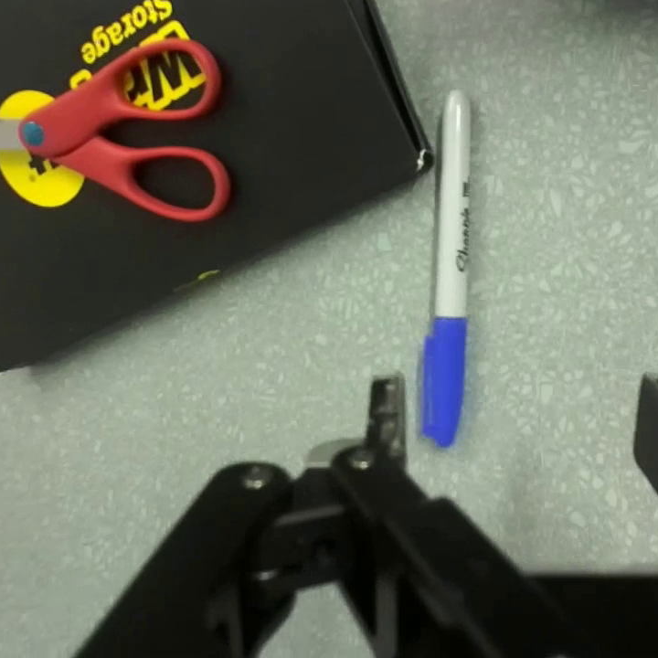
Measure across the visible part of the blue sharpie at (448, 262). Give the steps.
Actual size: about 13.9 cm
Edge pixels: (440, 447), (456, 90)
Size in the image = sqrt((456 - 440)^2 + (447 - 90)^2) = 357 px
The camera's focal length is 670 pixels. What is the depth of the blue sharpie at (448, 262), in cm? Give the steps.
Distance = focal length * actual size / size in the image = 670 * 13.9 / 357 = 26.1 cm
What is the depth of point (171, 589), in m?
0.090
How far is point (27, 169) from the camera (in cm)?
29.6
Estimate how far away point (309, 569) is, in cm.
11.6
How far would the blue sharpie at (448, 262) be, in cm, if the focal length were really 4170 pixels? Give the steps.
Distance = focal length * actual size / size in the image = 4170 * 13.9 / 357 = 162.4 cm
